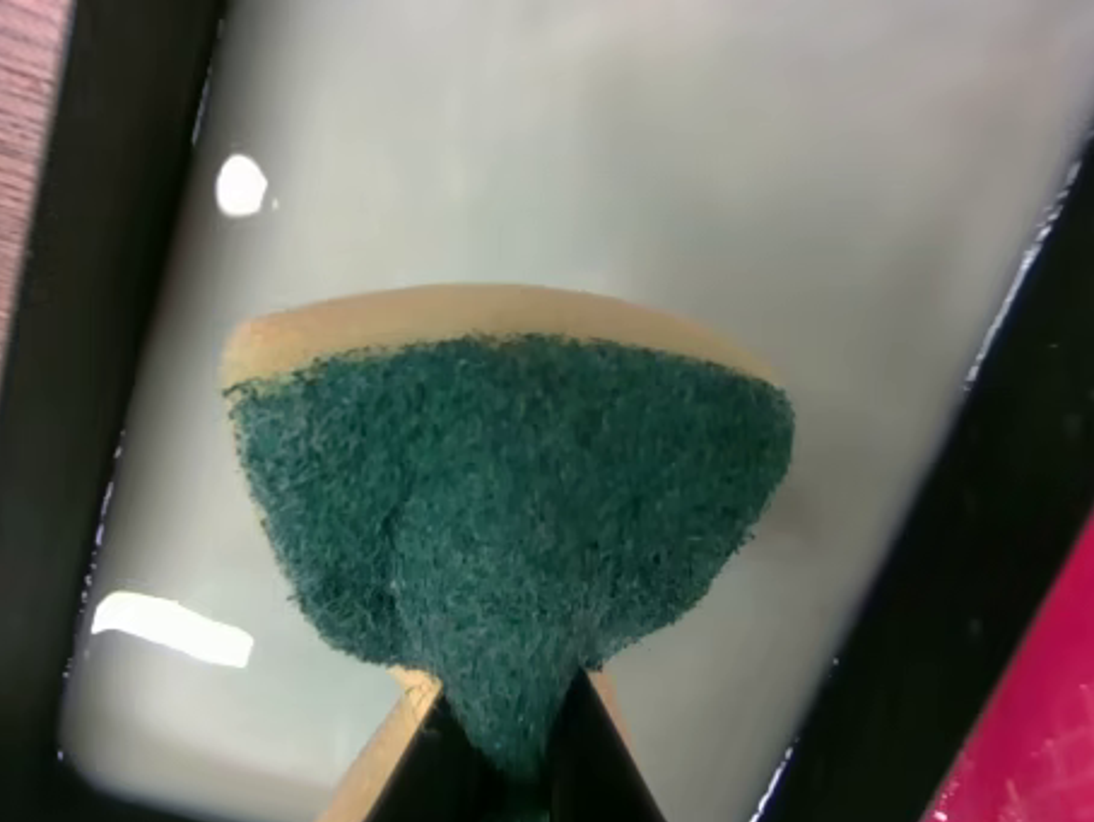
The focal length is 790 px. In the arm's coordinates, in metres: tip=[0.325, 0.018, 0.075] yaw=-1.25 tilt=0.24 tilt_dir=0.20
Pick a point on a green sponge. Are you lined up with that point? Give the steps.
Green sponge: at (509, 521)
Going straight down, the gripper lands at: (514, 713)
Error right in the image ≈ -0.001 m
Error up in the image ≈ 0.026 m
Image right, in the arm's axes = (cos(yaw), sin(yaw)) = (cos(-1.25), sin(-1.25)) = (0.315, -0.949)
Image up, in the arm's axes = (-sin(yaw), cos(yaw)) = (0.949, 0.315)
Move = error right × image right + error up × image up = -0.001 × (0.315, -0.949) + 0.026 × (0.949, 0.315) = (0.024, 0.009) m
Target = tip + move = (0.325, 0.018) + (0.024, 0.009) = (0.349, 0.027) m
Length of the move = √(0.024² + 0.009²) = 0.026 m
Lined up (within 0.02 m)? 0.026 ≥ 0.02, so no
